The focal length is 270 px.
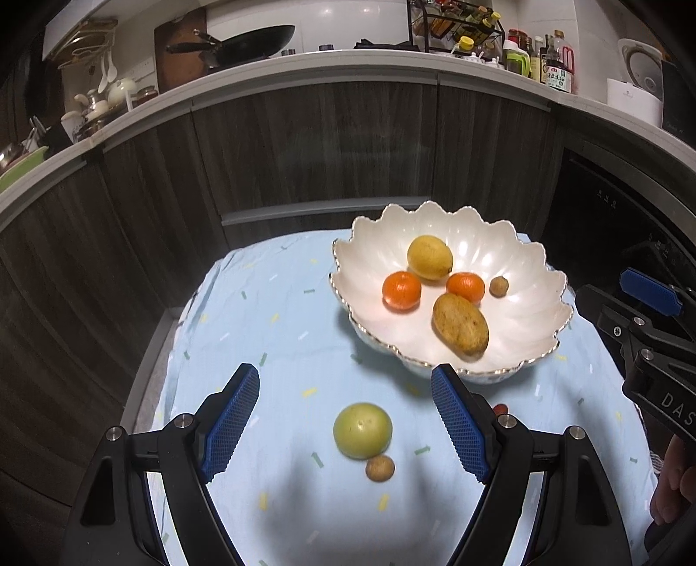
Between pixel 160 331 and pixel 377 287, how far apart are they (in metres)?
0.948

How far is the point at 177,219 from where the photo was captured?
66.3 cm

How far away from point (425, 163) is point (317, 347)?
55.2 cm

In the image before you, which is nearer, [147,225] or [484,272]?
[484,272]

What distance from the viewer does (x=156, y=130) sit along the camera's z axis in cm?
47.9

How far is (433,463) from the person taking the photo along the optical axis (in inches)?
7.09

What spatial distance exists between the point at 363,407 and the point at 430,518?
0.372 feet

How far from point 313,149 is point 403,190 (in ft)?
0.829

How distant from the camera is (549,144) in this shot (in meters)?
0.542

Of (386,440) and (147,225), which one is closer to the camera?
(386,440)

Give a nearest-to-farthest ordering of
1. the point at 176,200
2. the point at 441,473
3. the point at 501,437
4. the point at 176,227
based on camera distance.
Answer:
the point at 501,437 < the point at 441,473 < the point at 176,200 < the point at 176,227

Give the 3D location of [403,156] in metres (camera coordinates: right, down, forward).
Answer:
(0.137, -0.315, 0.603)

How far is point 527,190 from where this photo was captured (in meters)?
0.648

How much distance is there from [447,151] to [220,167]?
577 millimetres

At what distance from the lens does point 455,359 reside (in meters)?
0.249

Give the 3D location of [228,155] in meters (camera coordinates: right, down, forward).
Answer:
(-0.294, -0.322, 0.566)

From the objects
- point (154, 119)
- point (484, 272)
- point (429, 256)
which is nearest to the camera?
point (429, 256)

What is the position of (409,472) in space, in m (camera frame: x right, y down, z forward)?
(0.052, 0.155, 0.177)

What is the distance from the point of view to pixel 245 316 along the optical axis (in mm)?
313

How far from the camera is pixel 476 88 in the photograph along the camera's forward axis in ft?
1.538

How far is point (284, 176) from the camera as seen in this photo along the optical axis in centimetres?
62.4

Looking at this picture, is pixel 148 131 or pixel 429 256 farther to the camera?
pixel 148 131

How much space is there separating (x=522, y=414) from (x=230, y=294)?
0.382 m
